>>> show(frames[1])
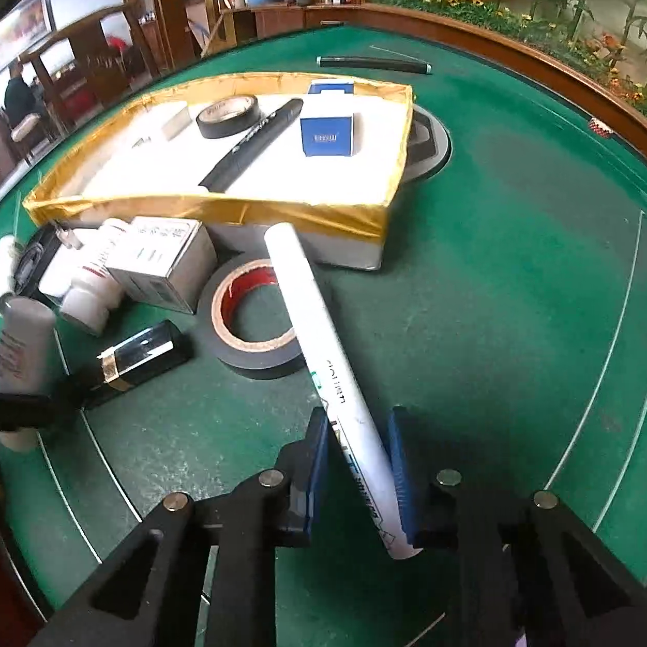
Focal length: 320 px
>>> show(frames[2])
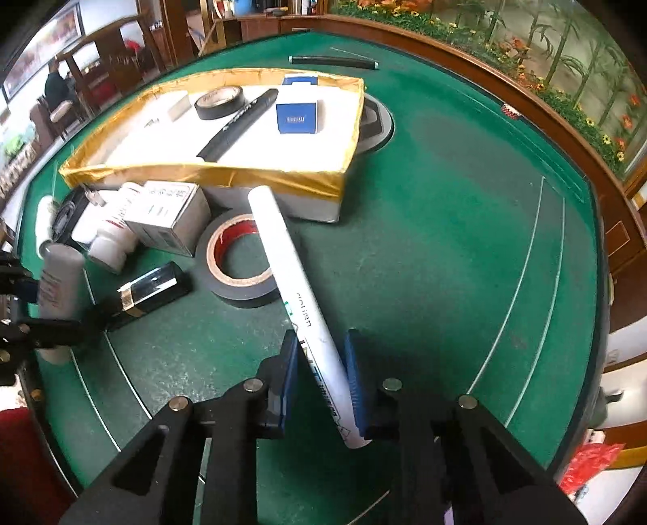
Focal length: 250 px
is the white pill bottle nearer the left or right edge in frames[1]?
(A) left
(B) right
A
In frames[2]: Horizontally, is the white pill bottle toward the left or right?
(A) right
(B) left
B
